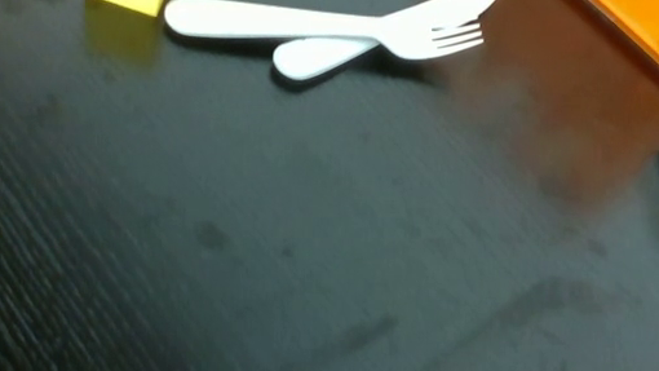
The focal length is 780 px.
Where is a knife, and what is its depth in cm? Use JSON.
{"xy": [322, 57], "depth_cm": 39.4}
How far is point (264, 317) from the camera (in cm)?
31.4
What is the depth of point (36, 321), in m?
0.286
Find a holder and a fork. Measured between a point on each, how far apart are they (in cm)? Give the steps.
Holder: pixel (657, 1), depth ≈ 46.1 cm
Fork: pixel (309, 21), depth ≈ 39.8 cm
Gap across the image ≈ 20.3 cm
Depth gap = 46.1 - 39.8 = 6.3 cm
Straight-line distance = √(gap across the image² + depth gap²) = √(20.3² + 6.3²) = 21.3 cm
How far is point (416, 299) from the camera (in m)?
0.340
